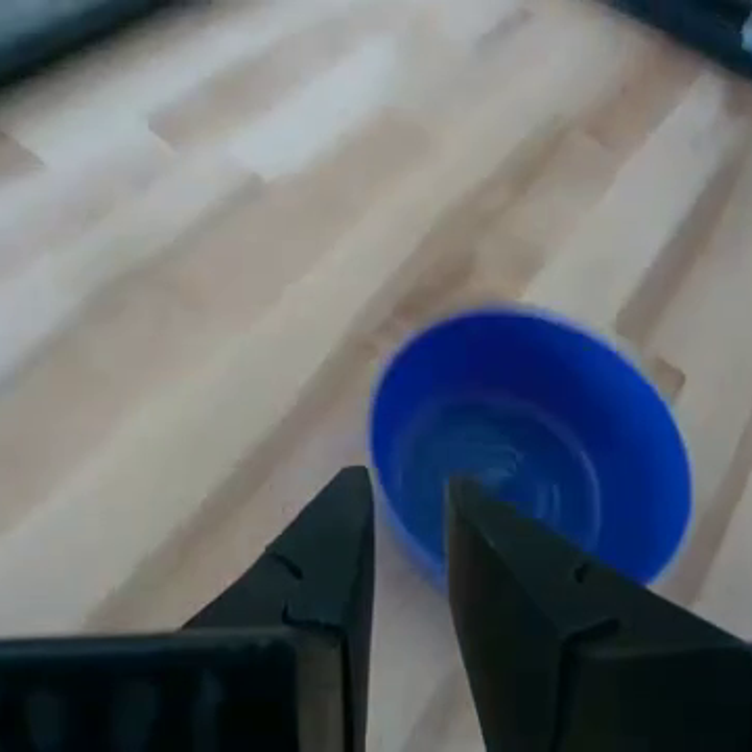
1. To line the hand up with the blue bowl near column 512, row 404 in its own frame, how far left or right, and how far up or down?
58 millimetres to the right; 54 millimetres down
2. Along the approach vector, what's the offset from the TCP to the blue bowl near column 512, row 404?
178 millimetres
